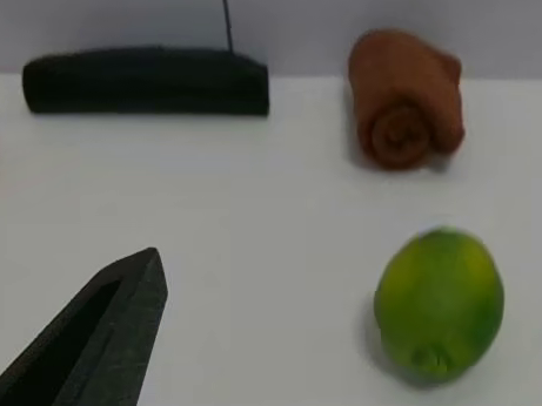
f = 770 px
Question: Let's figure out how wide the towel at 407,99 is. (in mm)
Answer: 73

